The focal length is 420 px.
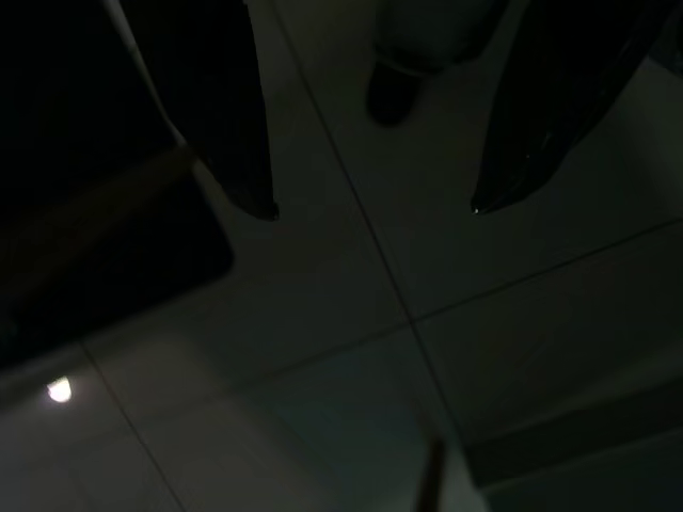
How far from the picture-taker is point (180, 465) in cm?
87.4

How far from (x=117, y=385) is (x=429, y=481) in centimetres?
61.2

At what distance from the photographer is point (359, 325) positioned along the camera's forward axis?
2.479 ft

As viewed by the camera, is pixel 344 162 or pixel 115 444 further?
pixel 115 444

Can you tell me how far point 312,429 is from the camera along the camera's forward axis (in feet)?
2.730

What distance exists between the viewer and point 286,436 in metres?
0.841

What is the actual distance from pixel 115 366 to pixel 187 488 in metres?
0.299

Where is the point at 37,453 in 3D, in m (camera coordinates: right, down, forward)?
(-0.631, 0.410, 0.897)

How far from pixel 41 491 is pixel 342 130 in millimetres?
992

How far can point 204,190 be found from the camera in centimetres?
71.2

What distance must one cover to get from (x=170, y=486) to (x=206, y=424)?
18.0cm

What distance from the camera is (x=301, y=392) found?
815mm

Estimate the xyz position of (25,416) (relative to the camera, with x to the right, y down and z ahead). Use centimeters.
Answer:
(-64.1, 32.3, 87.4)

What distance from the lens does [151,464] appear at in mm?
880

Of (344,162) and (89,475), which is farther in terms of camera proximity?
(89,475)

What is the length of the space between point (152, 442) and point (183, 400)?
12.4 cm

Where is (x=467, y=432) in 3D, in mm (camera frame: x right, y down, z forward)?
(242, 323, 793)

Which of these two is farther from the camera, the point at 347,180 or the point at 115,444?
the point at 115,444

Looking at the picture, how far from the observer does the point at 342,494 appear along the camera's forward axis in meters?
0.857

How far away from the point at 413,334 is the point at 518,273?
0.661ft

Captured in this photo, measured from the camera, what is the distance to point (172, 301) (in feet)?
2.611
